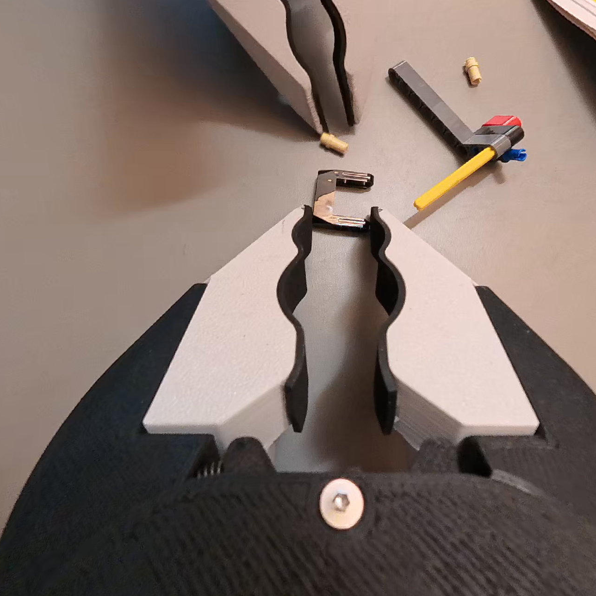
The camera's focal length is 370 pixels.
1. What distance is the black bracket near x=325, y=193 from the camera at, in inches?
Approx. 5.9 inches
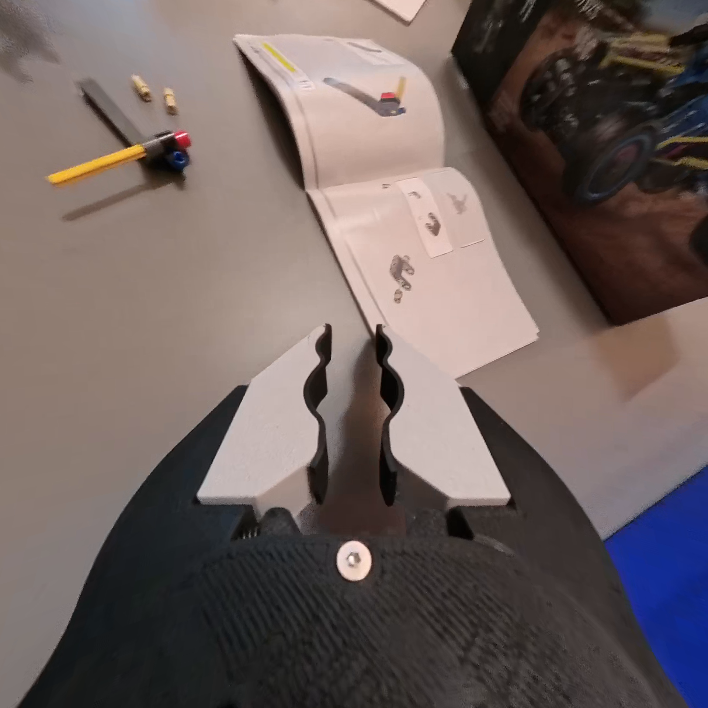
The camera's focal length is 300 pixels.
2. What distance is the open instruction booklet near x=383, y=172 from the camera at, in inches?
Approx. 7.5 inches
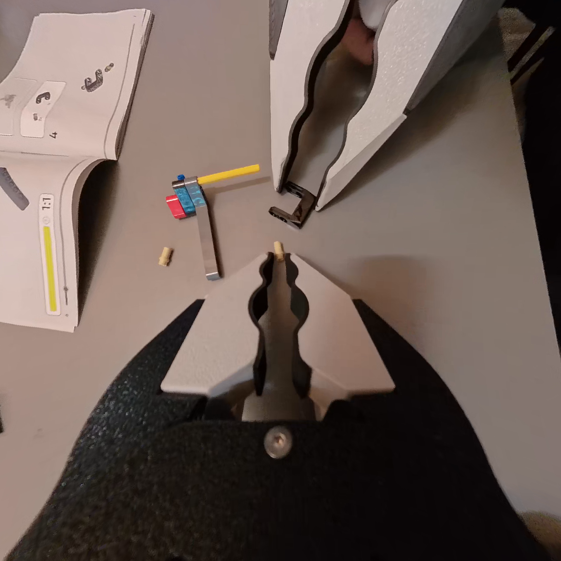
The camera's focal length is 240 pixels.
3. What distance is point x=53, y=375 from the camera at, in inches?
Approx. 6.0 inches
